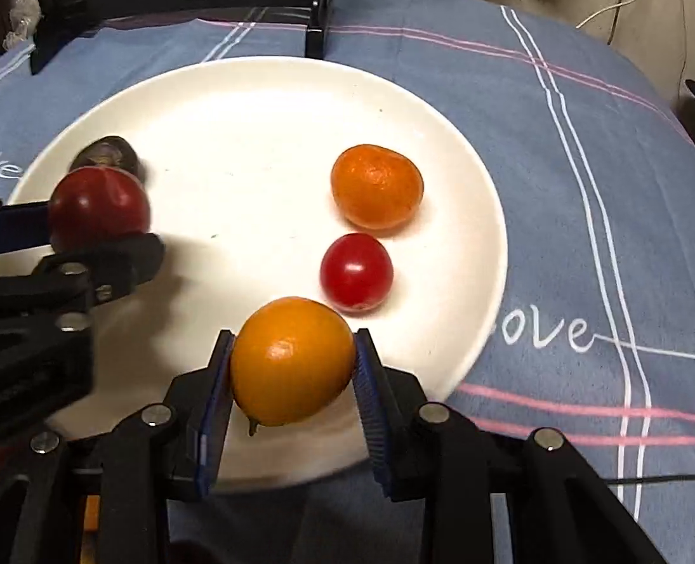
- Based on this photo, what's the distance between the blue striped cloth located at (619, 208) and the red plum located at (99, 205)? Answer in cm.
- The distance is about 29.0 cm.
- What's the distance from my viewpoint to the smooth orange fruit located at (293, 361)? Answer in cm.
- 9.8 cm or so.
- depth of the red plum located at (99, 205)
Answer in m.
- I'd say 0.110 m.
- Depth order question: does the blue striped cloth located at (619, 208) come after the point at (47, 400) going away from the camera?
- Yes.
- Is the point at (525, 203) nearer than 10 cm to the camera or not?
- No.
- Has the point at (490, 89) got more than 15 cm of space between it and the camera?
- Yes.
